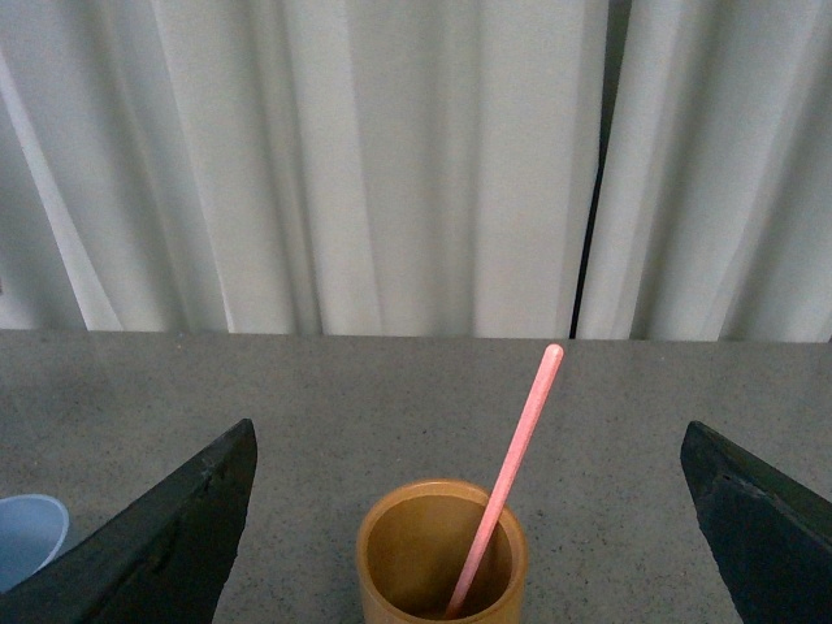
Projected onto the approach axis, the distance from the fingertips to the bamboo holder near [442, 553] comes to 5in.
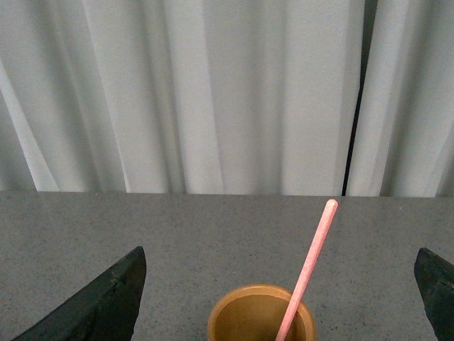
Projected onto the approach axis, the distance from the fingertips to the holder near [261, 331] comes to 5in.
